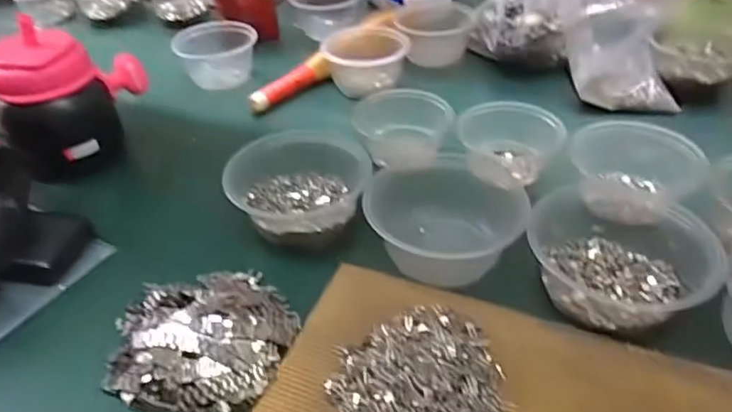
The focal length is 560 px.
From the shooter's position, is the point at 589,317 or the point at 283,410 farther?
the point at 589,317

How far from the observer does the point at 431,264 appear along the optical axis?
1.605 feet

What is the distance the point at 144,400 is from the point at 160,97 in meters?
0.452

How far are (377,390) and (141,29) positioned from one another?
79.6cm

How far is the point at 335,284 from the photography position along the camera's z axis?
1.571ft

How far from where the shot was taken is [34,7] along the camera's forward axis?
94.5 centimetres

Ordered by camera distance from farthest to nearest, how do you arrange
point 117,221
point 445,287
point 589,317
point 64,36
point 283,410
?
point 117,221 > point 64,36 > point 445,287 > point 589,317 > point 283,410

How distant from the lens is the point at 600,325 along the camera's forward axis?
1.417 feet

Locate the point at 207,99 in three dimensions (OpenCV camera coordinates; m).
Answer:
(-0.215, -0.145, 0.751)

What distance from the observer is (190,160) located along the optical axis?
2.243ft

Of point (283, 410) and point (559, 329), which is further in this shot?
point (559, 329)

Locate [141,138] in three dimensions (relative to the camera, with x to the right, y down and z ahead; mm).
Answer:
(-270, -81, 663)

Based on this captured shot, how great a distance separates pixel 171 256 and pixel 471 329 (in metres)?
0.414

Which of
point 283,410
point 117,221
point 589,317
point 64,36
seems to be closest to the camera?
point 283,410

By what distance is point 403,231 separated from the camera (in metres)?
0.513

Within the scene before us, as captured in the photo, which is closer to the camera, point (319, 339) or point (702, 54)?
point (319, 339)

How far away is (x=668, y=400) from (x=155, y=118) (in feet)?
1.910

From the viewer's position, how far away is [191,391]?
15.48 inches

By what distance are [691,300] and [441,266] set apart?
18.4 centimetres

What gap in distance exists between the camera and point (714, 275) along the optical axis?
41.0 centimetres

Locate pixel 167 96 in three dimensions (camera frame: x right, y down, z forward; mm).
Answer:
(-267, -147, 739)

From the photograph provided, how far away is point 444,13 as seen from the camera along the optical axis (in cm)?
85.8

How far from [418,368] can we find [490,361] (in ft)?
0.183
